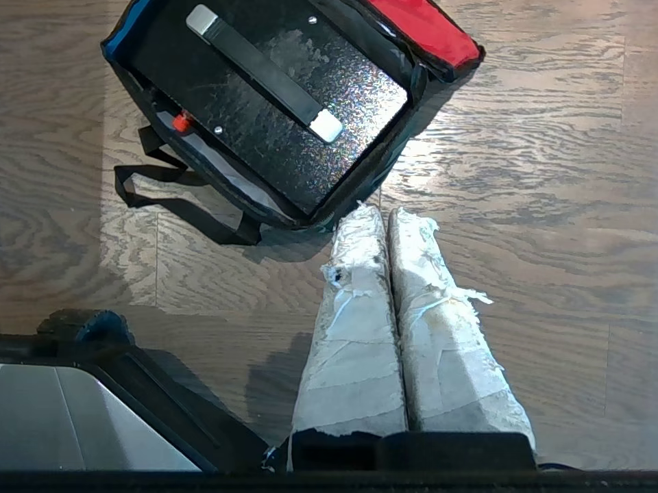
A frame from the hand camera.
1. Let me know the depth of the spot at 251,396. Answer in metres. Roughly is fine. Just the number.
0.61
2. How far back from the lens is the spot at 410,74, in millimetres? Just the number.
438
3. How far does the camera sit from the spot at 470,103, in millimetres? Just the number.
582
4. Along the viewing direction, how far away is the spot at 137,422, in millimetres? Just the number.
355
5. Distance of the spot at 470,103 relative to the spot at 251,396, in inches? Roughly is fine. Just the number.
19
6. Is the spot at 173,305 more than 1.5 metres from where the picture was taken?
no
